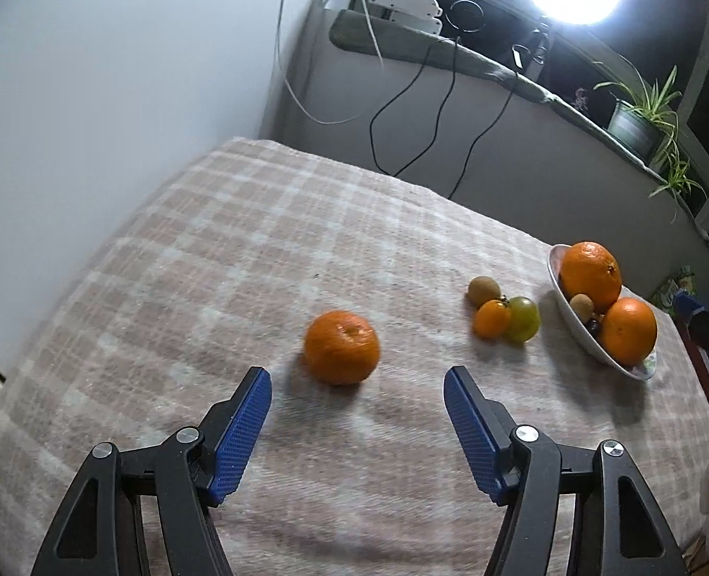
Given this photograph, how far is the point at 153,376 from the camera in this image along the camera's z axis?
13.5 cm

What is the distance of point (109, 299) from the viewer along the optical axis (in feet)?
0.51

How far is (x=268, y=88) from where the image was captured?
42.9cm

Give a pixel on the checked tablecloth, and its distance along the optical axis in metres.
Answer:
[211,235], 0.216 metres

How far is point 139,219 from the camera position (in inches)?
8.13

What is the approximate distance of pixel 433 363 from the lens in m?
0.19

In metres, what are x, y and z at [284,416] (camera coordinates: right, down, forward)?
(-0.034, 0.063, 0.144)

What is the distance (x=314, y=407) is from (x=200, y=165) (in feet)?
0.85

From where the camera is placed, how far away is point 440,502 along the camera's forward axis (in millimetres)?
129

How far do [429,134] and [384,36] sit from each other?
0.691 ft

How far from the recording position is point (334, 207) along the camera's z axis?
279 mm

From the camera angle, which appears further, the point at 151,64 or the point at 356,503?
the point at 151,64

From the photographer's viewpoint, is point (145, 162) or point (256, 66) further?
point (256, 66)

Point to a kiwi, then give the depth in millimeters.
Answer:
[483, 290], 231 millimeters

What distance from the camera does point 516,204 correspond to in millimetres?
620

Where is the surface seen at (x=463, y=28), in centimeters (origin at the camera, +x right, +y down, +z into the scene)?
(46.0, -111.0, 95.2)

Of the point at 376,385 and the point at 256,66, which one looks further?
the point at 256,66

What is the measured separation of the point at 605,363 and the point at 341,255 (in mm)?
278

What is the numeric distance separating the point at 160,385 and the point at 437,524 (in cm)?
15.5

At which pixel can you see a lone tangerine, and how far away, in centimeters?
(342, 347), 15.0 centimeters
